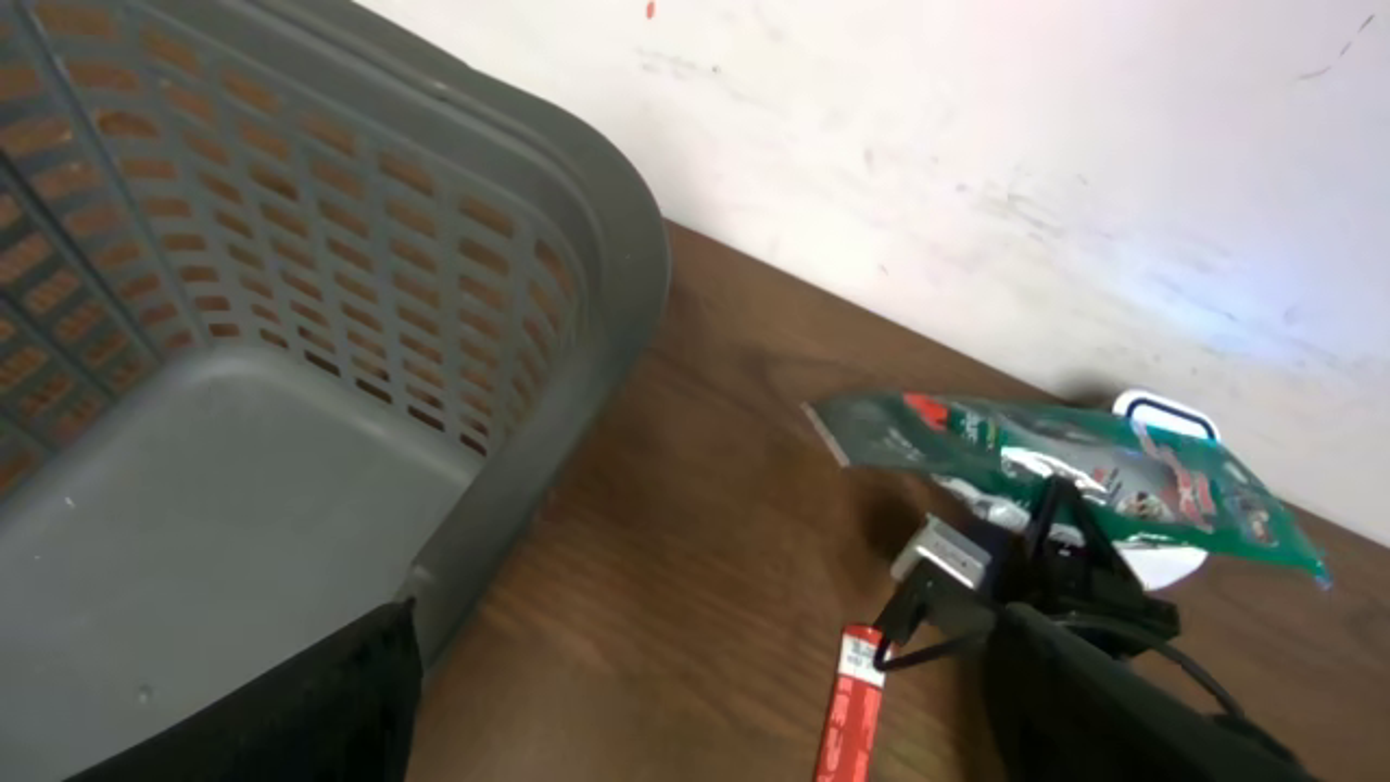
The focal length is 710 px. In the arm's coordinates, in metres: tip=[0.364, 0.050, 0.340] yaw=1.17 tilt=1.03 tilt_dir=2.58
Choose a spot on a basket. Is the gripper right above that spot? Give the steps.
Basket: pixel (335, 257)
Where the gripper would land: (540, 774)
Error right in the picture ≈ -0.130 m
Error up in the picture ≈ 0.207 m
Picture right, in the arm's axes = (cos(yaw), sin(yaw)) = (cos(1.17), sin(1.17)) = (0.390, 0.921)
Picture up, in the arm's axes = (-sin(yaw), cos(yaw)) = (-0.921, 0.390)
Move = error right · picture right + error up · picture up = -0.130 · (0.390, 0.921) + 0.207 · (-0.921, 0.390) = (-0.241, -0.039) m
Target = tip + move = (0.364, 0.050) + (-0.241, -0.039) = (0.123, 0.011) m
Length of the move = √((-0.241)² + (-0.039)²) = 0.244 m
Lined up (within 0.02 m)? 0.244 ≥ 0.02, so no
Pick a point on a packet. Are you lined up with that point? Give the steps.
Packet: pixel (1176, 492)
Where the gripper would land: (540, 774)
Error right in the picture ≈ 0.347 m
Error up in the picture ≈ 0.147 m
Picture right, in the arm's axes = (cos(yaw), sin(yaw)) = (cos(1.17), sin(1.17)) = (0.390, 0.921)
Picture up, in the arm's axes = (-sin(yaw), cos(yaw)) = (-0.921, 0.390)
Move = error right · picture right + error up · picture up = 0.347 · (0.390, 0.921) + 0.147 · (-0.921, 0.390) = (0.000, 0.377) m
Target = tip + move = (0.364, 0.050) + (0.000, 0.377) = (0.364, 0.427) m
Length of the move = √(0.000² + 0.377²) = 0.377 m
Lined up (within 0.02 m)? 0.377 ≥ 0.02, so no
